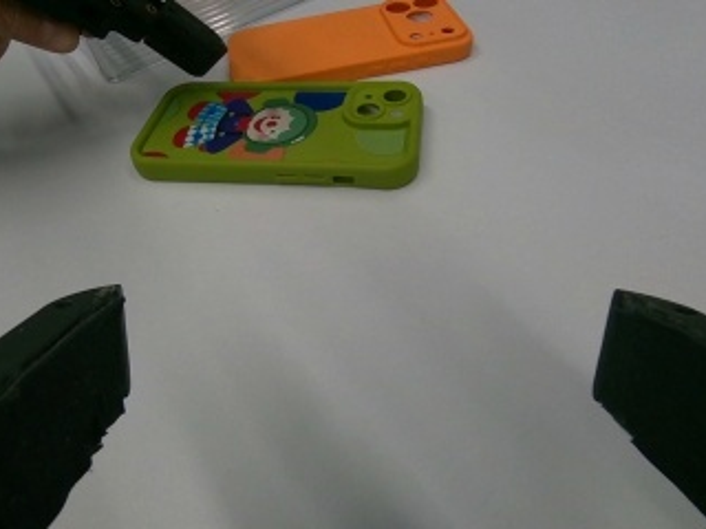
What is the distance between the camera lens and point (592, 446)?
0.519 ft

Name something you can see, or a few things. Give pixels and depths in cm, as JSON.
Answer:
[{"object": "orange phone case", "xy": [347, 45], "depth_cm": 30.4}]

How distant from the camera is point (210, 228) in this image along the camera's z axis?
0.23 metres

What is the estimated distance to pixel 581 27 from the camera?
318mm

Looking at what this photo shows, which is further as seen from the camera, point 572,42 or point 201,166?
point 572,42

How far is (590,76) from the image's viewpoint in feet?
0.93

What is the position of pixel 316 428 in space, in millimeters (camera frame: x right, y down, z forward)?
(-13, 57, 166)

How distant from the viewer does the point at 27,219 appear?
0.24 metres

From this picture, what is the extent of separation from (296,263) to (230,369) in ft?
0.18

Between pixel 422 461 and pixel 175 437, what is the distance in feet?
0.28

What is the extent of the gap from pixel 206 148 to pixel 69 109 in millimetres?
134

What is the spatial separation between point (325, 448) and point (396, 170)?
0.429ft

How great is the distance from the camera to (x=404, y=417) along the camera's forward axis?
0.17 metres

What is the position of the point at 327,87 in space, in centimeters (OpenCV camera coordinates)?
(-1.5, -10.1, 27.2)

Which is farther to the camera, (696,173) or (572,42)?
(572,42)

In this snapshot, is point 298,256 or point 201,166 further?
point 201,166

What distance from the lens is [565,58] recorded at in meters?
0.30

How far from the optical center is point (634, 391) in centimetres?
8.5
